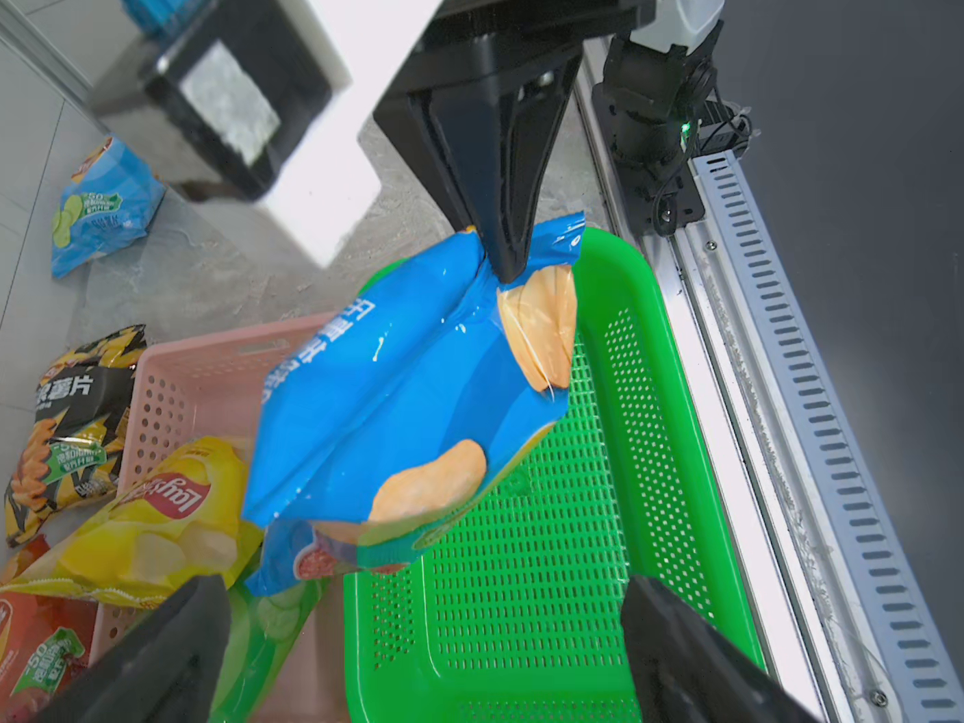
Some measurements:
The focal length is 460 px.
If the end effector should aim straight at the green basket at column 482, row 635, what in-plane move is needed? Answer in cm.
4 to the right, then 30 down

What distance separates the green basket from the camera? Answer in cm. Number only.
38

